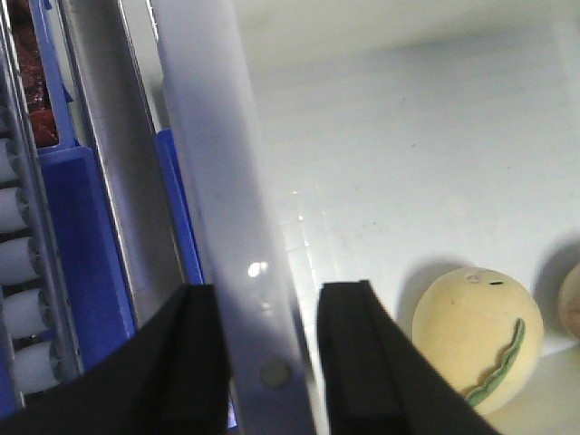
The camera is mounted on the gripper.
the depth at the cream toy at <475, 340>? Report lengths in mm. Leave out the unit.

244

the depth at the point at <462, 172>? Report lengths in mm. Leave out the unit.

335

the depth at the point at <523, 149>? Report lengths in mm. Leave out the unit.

346

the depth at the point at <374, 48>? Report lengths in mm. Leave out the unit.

314

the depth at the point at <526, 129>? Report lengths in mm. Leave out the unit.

348

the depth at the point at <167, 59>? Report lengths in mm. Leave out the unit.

90

